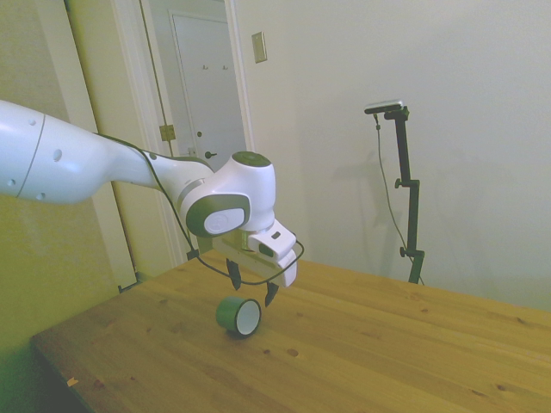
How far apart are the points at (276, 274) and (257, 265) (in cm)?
4.7
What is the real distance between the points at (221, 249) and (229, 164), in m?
0.239
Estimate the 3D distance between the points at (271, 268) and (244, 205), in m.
0.166
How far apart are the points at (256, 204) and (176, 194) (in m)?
0.140
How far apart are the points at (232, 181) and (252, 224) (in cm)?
10.0
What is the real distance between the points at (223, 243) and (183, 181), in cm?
19.3
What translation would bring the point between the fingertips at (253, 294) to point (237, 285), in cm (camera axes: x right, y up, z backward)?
-3.8, 2.0, -0.5
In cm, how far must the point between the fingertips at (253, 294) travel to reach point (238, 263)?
8.5
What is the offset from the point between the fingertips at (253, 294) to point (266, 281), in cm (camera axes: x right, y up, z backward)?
3.1, 4.5, 6.9
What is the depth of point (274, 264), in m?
0.662
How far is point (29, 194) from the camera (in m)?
0.401
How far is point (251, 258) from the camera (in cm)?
69.1
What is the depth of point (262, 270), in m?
0.688
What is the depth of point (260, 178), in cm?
57.3
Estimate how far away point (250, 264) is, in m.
0.702
